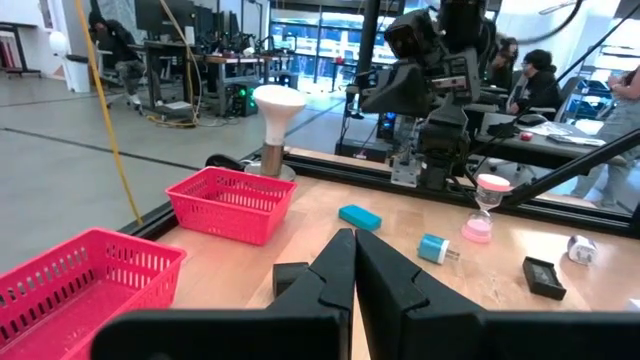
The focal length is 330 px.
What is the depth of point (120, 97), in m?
4.579
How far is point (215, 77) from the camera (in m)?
4.168
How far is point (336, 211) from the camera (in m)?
0.544
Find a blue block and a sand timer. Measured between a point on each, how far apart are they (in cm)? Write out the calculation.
Blue block: at (354, 214), depth ≈ 50.5 cm
Sand timer: at (494, 186), depth ≈ 46.2 cm
Gap across the image ≈ 20.1 cm
Depth gap = 50.5 − 46.2 = 4.3 cm
Distance = √(gap across the image² + depth gap²) = √(20.1² + 4.3²) = 20.6 cm
